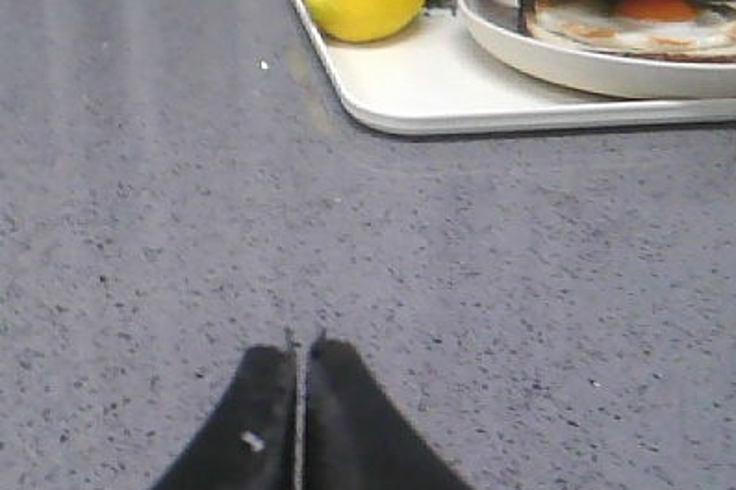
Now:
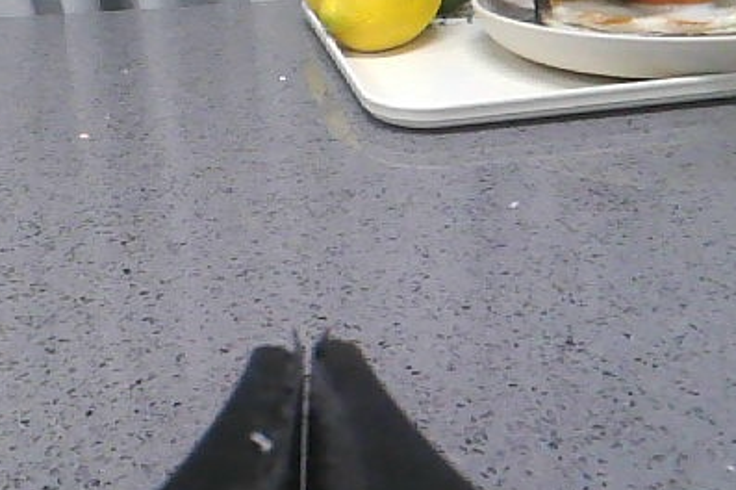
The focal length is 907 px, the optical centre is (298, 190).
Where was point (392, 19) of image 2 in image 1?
[377, 12]
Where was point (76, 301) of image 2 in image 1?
[52, 310]
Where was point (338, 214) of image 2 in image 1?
[316, 228]
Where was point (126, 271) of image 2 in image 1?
[103, 279]
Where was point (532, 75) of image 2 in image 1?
[514, 84]
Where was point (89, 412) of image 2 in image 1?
[64, 438]
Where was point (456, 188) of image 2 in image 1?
[434, 206]
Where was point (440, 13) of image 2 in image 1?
[425, 4]
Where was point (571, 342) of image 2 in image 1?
[538, 386]
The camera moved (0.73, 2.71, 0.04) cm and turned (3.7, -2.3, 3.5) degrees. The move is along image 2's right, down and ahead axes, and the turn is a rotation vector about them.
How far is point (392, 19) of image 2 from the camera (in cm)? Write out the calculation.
Match in image 1: (377, 12)
Lens distortion: small
Corrected for the turn = (377, 12) rotated by (-3.7, 2.3, -3.5) degrees = (404, 66)
Shift in y = 66 - 19 = 47 px
Pixels from centre = 66 - 190 = -124 px
Depth = (focal length · move down - pixels from centre · move ahead) / shift = (907 · 2.71 - (-124) · 0.04) / 47 = (2457.97 - (-4.96)) / 47 = 2462.93 / 47 = 52.4 cm
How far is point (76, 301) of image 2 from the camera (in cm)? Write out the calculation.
Match in image 1: (52, 310)
Lens distortion: small
Corrected for the turn = (52, 310) rotated by (-3.7, 2.3, -3.5) degrees = (98, 382)
Shift in y = 382 - 301 = 81 px
Pixels from centre = 382 - 190 = 192 px
Depth = (focal length · move down - pixels from centre · move ahead) / shift = (907 · 2.71 - 192 · 0.04) / 81 = (2457.97 - 7.68) / 81 = 2450.29 / 81 = 30.3 cm
